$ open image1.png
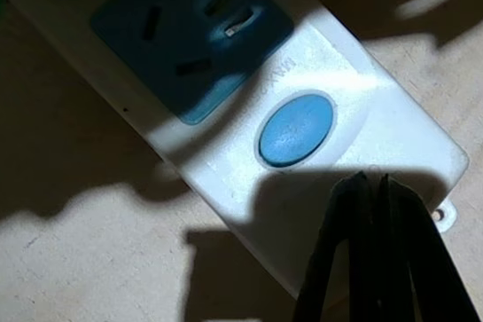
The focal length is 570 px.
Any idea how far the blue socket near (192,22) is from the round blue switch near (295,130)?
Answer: The estimated distance from the round blue switch near (295,130) to the blue socket near (192,22) is 3.9 centimeters.
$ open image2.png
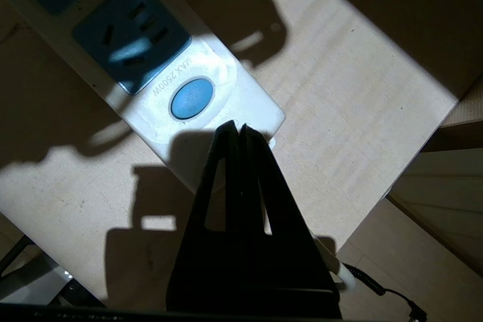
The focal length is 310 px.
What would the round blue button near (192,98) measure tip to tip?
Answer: The length of the round blue button near (192,98) is about 2.3 centimeters.
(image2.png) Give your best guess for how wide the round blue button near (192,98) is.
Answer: Side to side, the width of the round blue button near (192,98) is about 1.4 centimeters.
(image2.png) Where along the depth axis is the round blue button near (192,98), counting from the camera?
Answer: The estimated depth of the round blue button near (192,98) from the camera is 14.0 centimeters.
